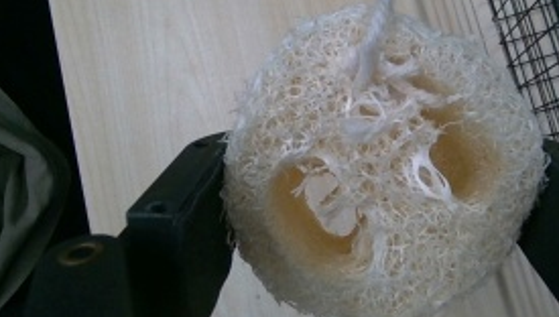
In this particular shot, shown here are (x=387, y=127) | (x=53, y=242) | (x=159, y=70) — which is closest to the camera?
(x=387, y=127)

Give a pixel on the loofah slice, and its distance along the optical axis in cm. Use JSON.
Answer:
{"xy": [381, 175], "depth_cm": 6.8}

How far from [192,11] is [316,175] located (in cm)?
21.4

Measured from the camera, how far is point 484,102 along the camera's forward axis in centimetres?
6.7

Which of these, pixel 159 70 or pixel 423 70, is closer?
pixel 423 70

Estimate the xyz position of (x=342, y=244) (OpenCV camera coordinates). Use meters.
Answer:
(0.011, 0.014, 0.074)

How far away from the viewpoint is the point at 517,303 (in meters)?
0.21

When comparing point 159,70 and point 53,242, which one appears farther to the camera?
point 53,242

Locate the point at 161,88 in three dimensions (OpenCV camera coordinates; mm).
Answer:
(-66, -41, 260)

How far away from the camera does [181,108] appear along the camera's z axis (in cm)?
25.7

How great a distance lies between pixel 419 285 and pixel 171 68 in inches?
8.66

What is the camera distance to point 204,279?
0.08m

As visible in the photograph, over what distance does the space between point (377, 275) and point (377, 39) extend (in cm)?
3.7

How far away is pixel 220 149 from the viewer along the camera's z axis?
3.49 inches

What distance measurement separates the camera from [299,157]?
0.07 metres

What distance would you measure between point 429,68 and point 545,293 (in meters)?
0.20

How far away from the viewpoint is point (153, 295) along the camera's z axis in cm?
7.2

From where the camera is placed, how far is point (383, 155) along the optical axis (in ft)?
0.22
